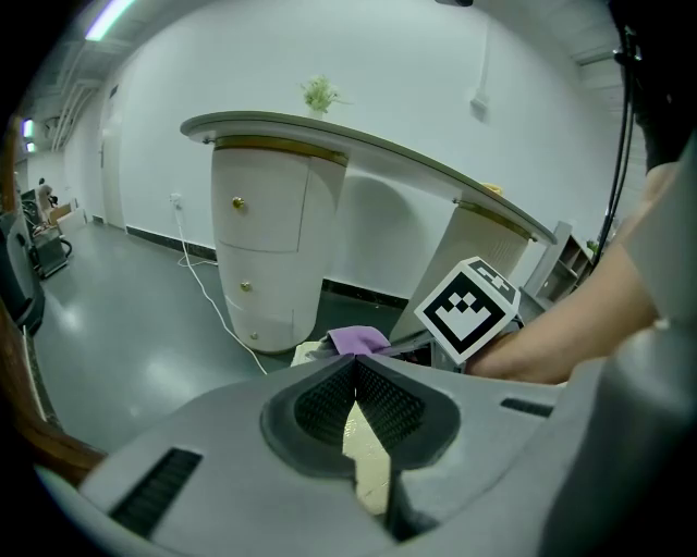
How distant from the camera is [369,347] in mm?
233

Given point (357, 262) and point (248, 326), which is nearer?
point (248, 326)

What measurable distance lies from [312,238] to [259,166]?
0.713 feet

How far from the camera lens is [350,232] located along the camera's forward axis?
878 millimetres

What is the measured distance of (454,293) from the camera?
129 mm

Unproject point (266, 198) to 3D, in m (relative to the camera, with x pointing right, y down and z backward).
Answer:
(-0.177, -0.163, -0.313)

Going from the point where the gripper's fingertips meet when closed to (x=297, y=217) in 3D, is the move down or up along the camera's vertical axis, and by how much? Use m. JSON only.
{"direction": "up", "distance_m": 0.190}

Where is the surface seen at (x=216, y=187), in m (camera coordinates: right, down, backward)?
(-0.316, -0.208, -0.301)

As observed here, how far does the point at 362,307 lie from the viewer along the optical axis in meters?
1.027

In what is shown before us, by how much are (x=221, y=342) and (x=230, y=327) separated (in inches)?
3.21

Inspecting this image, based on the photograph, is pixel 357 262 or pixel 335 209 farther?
pixel 357 262

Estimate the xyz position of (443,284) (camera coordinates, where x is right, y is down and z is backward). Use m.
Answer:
(0.085, 0.009, -0.137)

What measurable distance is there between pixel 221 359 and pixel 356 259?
0.831 metres

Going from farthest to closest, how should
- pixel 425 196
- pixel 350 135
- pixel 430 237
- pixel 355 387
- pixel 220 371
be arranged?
pixel 430 237 → pixel 425 196 → pixel 220 371 → pixel 350 135 → pixel 355 387

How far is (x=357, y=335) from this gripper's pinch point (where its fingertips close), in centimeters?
13.3

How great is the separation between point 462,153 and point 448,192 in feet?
1.677

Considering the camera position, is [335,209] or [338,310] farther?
[338,310]

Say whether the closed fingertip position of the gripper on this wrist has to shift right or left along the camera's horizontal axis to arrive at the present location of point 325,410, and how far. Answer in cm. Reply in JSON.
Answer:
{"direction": "left", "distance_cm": 2.0}

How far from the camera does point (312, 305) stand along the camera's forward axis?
62.5 centimetres

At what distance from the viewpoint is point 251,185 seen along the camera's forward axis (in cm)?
28.9

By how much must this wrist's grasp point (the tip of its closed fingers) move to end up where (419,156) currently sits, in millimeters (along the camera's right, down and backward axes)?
(121, -270, -139)

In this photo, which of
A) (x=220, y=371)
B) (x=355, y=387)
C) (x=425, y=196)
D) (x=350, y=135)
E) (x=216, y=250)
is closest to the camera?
(x=355, y=387)

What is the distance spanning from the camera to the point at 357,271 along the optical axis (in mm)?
990

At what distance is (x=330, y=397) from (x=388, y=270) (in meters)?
0.933

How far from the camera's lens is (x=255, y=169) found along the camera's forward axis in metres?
0.275

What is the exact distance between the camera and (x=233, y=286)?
0.436 metres

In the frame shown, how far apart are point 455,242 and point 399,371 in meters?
0.530
